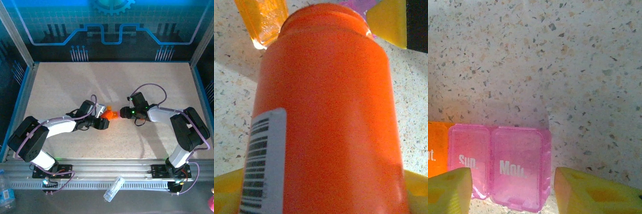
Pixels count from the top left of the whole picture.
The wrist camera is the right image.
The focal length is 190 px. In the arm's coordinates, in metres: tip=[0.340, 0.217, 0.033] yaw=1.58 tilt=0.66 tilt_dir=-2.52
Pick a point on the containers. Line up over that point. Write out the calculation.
Containers: at (470, 157)
Going straight down, the gripper lands at: (514, 175)
Gap right in the image ~ -0.024 m
Gap up in the image ~ 0.008 m
Image right, in the arm's axes = (cos(yaw), sin(yaw)) = (cos(1.58), sin(1.58)) = (-0.009, 1.000)
Image up, in the arm's axes = (-sin(yaw), cos(yaw)) = (-1.000, -0.009)
Move = gap right * image right + gap up * image up = -0.024 * (-0.009, 1.000) + 0.008 * (-1.000, -0.009) = (-0.008, -0.024) m
Goal = tip + move = (0.340, 0.217) + (-0.008, -0.024) = (0.332, 0.193) m
Distance to move = sqrt((-0.008)**2 + (-0.024)**2) = 0.025 m
Lined up already (within 0.02 m)? 0.025 >= 0.02, so no
